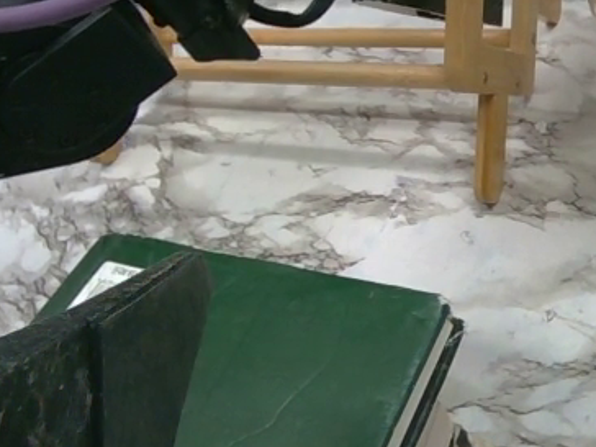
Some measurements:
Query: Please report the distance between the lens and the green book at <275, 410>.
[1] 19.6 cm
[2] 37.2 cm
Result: 1
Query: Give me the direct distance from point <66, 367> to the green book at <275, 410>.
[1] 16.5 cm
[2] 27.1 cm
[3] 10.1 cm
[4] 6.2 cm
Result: 3
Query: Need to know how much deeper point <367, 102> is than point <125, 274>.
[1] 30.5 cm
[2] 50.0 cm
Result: 1
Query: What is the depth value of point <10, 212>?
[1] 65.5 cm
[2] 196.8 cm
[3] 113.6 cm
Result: 1
